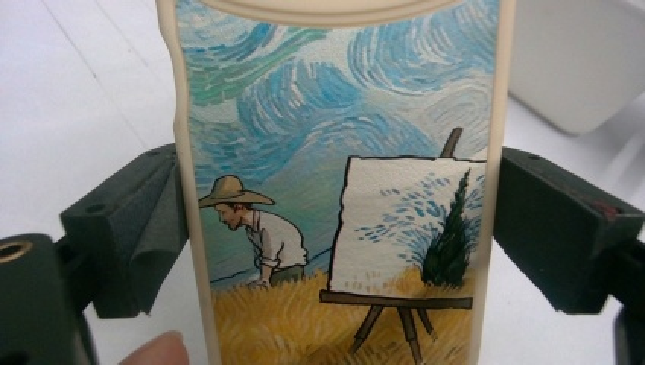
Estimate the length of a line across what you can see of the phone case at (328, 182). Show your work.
Physical size ≈ 7.6 cm
Edges: (183, 182), (496, 182)
Apparent size = 496 - 183 = 313 px
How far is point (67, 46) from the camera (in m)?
0.213
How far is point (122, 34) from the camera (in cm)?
23.2
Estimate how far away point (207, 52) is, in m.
0.068
